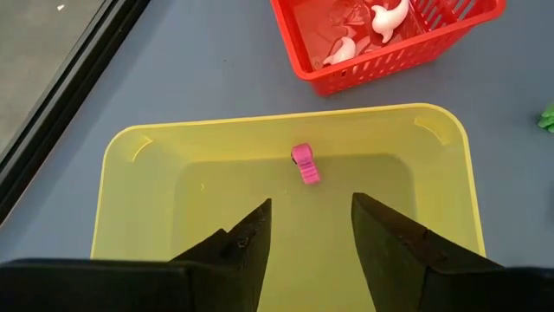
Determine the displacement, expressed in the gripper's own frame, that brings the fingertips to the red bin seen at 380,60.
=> 1.9 in right; 2.1 in up; 2.9 in forward
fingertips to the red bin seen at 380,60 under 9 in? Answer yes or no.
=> yes
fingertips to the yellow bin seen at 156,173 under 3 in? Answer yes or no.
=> no
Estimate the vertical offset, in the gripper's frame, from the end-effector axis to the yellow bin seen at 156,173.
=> 0.8 in down
